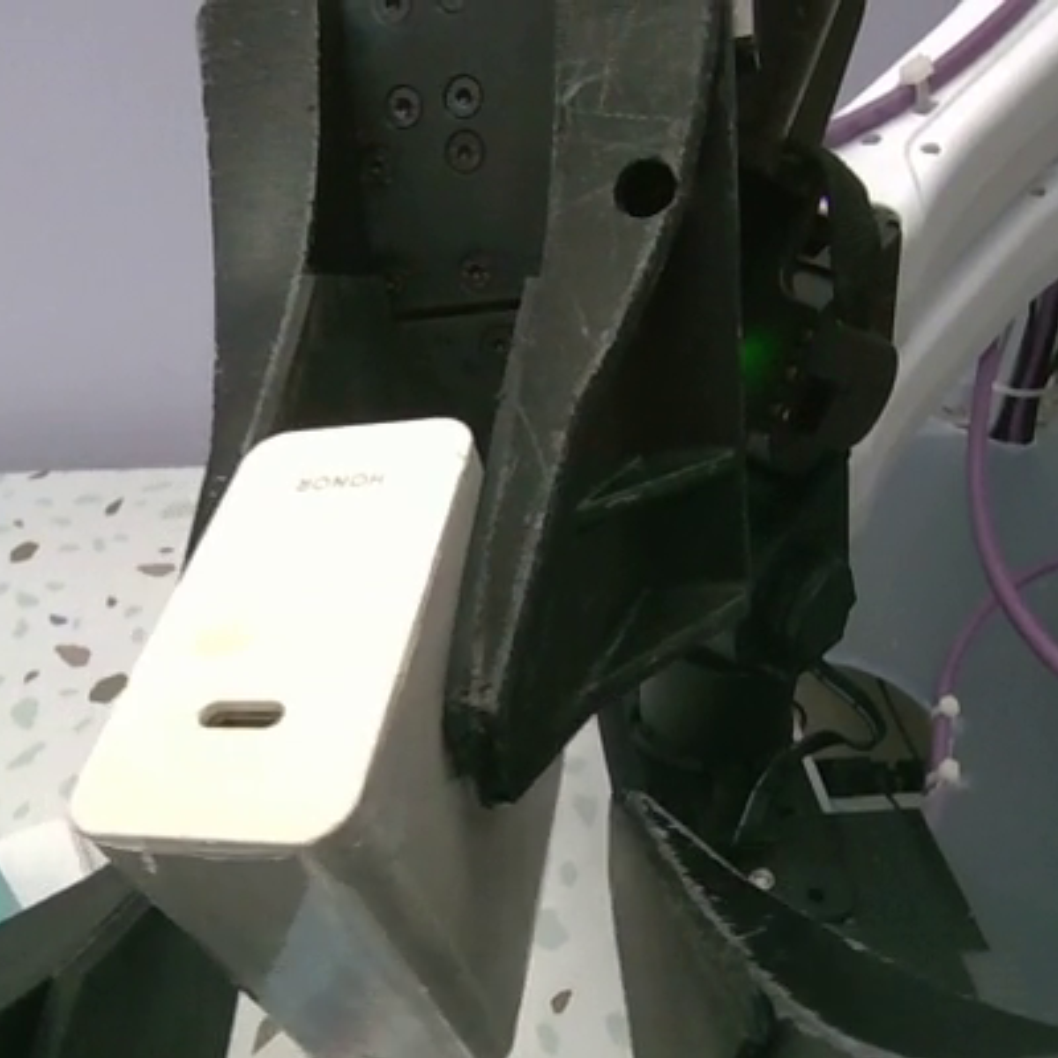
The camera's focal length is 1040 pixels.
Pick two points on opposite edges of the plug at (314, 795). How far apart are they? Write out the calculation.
True span ≈ 6.8 cm
Endpoints: (274, 1020), (382, 424)
Apparent span = √((382 - 274)² + (1020 - 424)²) = 606 px
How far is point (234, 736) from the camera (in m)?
0.090
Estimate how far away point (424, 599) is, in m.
0.099
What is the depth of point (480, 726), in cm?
10.1
